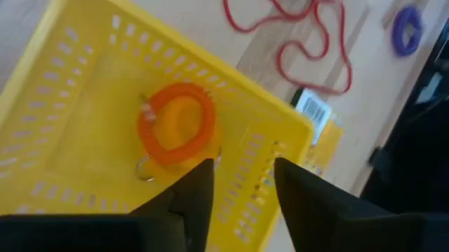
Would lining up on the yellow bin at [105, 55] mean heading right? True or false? False.
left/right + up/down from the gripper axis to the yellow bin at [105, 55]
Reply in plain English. To line the gripper up with the yellow bin at [105, 55] in its own frame, it should move 3.4 inches to the left and 2.0 inches up.
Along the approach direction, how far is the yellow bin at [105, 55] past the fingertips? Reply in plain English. In the pointing direction, the distance still to close between the jaws and the yellow bin at [105, 55] is 2.0 inches.
